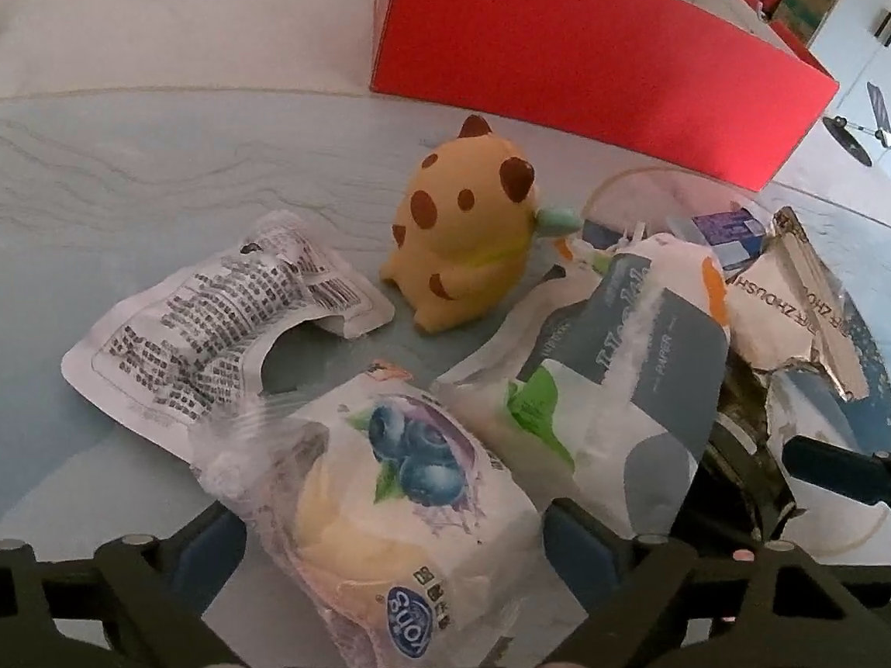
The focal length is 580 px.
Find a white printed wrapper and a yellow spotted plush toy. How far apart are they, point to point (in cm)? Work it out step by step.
White printed wrapper: pixel (177, 351), depth: about 17.6 cm
Yellow spotted plush toy: pixel (467, 221), depth: about 16.8 cm
Offset across the image: about 9.8 cm
Depth offset = 17.6 - 16.8 = 0.8 cm
Straight-line distance = sqrt(offset across the image^2 + depth offset^2) = sqrt(9.8^2 + 0.8^2) = 9.8 cm
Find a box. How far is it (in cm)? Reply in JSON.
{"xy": [518, 0], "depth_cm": 23.7}
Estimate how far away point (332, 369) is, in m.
0.201
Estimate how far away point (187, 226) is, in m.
0.222
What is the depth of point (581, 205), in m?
0.278
